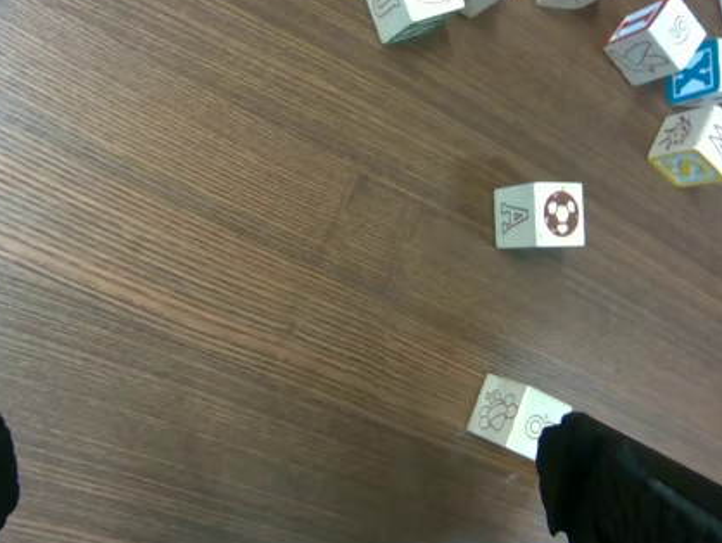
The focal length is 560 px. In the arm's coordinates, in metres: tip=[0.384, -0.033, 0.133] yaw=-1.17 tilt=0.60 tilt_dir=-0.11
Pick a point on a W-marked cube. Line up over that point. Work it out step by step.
W-marked cube: pixel (696, 147)
Spot straight below the gripper: (173, 344)
Error right in the image ≈ 0.269 m
Error up in the image ≈ 0.098 m
Image right, in the arm's axes = (cos(yaw), sin(yaw)) = (cos(-1.17), sin(-1.17)) = (0.390, -0.921)
Image up, in the arm's axes = (-sin(yaw), cos(yaw)) = (0.921, 0.390)
Move = error right × image right + error up × image up = 0.269 × (0.390, -0.921) + 0.098 × (0.921, 0.390) = (0.195, -0.210) m
Target = tip + move = (0.384, -0.033) + (0.195, -0.210) = (0.579, -0.243) m
Distance to move = √(0.195² + (-0.210)²) = 0.287 m
Lined up already (within 0.02 m)? 0.287 ≥ 0.02, so no
